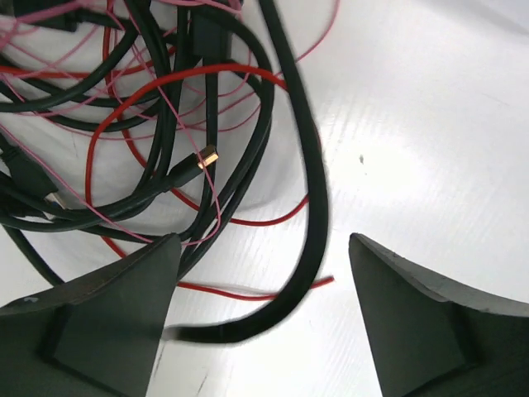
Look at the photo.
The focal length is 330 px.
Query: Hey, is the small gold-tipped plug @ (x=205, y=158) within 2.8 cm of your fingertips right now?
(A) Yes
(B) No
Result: (B)
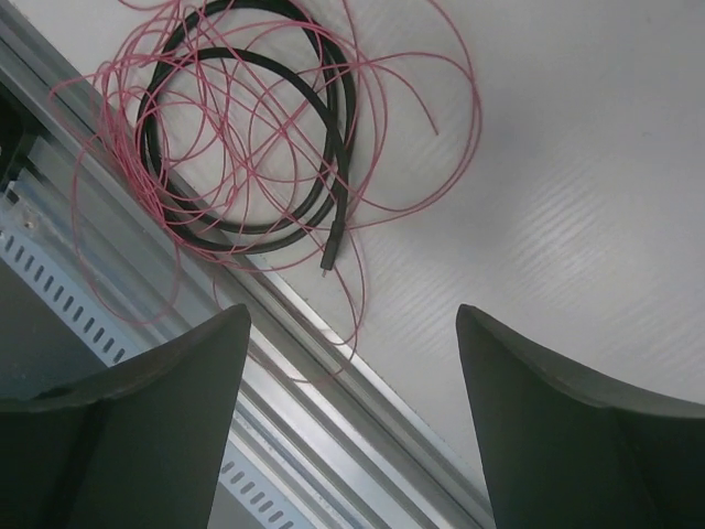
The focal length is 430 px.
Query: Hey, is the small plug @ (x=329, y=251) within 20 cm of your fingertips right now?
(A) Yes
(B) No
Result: (A)
